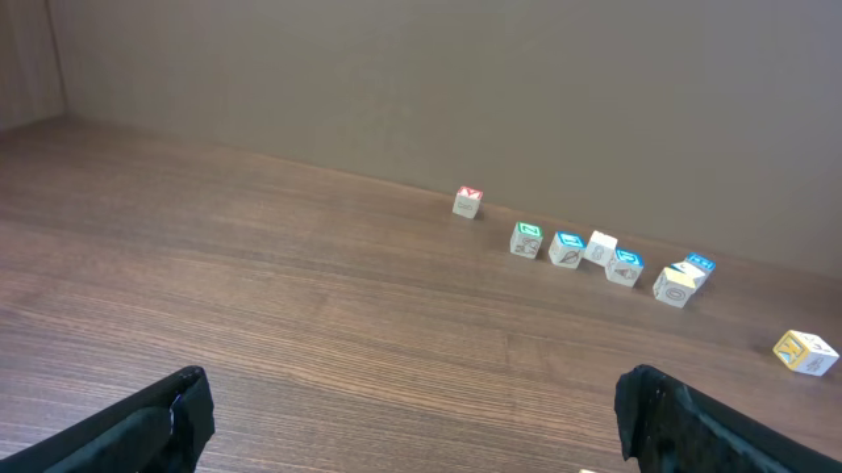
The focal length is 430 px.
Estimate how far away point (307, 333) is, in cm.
33.5
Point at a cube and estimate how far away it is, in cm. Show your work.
Location: (569, 243)
Endpoints: (560, 266), (572, 234)
Span in the image = √((572 - 560)² + (266 - 234)²) = 34 px
True span ≈ 4.1 cm
Distance from the camera = focal length × true span / span in the image = 430 × 4.1 / 34 = 51.9 cm
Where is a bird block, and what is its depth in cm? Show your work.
Location: (524, 245)
Endpoints: (521, 255), (531, 224)
Span in the image = √((531 - 521)² + (255 - 224)²) = 33 px
True span ≈ 3.9 cm
Distance from the camera = focal length × true span / span in the image = 430 × 3.9 / 33 = 50.8 cm
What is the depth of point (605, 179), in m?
0.603
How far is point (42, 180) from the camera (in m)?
0.447
